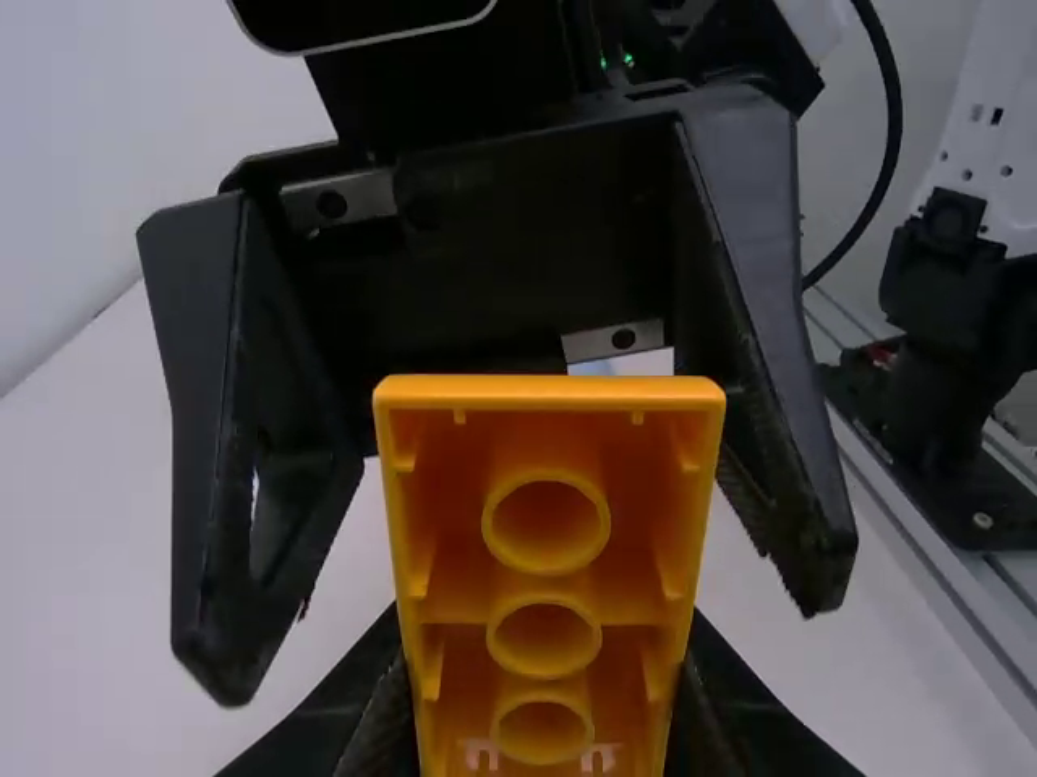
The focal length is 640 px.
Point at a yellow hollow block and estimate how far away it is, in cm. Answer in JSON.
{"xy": [548, 494], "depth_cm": 6.7}
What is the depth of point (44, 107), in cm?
61.3
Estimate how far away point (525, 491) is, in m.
0.07
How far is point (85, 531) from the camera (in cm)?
40.2
